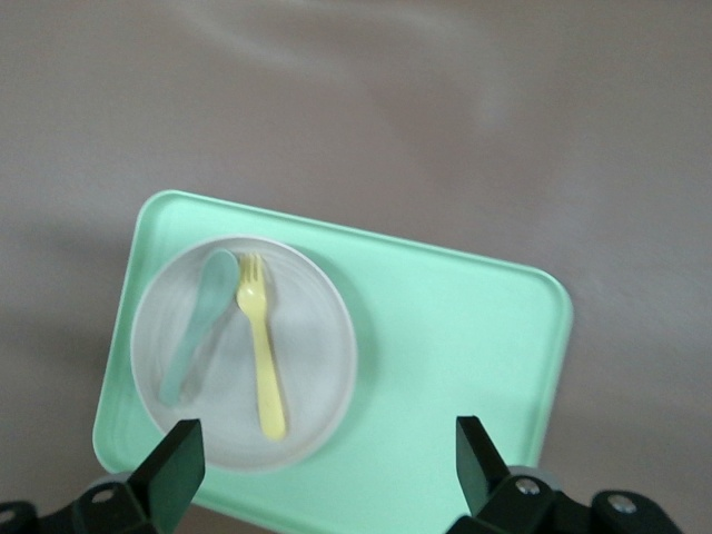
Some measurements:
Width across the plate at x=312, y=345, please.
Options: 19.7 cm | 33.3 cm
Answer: 19.7 cm
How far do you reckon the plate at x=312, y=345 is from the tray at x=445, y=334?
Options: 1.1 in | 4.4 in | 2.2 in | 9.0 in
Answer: 4.4 in
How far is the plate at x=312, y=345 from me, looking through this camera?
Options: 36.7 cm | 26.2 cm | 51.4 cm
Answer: 36.7 cm
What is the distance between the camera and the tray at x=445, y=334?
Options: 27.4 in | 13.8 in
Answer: 13.8 in
